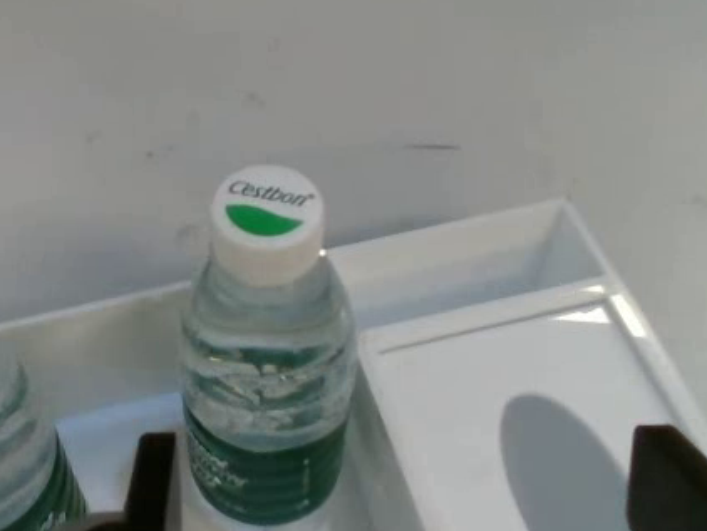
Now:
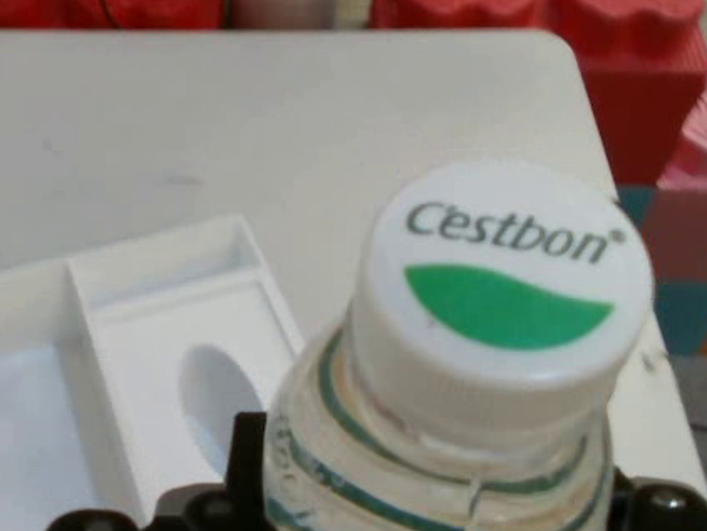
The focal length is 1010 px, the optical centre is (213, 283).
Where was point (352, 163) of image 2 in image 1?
[668, 128]
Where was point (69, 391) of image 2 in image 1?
hidden
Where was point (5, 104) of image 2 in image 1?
[197, 44]
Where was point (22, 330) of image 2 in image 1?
hidden
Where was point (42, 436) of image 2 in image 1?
hidden
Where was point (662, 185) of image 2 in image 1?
out of view
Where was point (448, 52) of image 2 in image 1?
out of view
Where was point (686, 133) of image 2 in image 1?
out of view
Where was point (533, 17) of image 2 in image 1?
out of view
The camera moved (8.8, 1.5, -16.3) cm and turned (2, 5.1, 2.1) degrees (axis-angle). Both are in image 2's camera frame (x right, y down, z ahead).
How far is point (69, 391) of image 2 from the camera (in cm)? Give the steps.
In image 1: hidden, so can't triangulate
Estimated depth ≈ 60.7 cm
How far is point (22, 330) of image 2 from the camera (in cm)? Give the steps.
In image 1: hidden, so can't triangulate
Estimated depth ≈ 60.4 cm
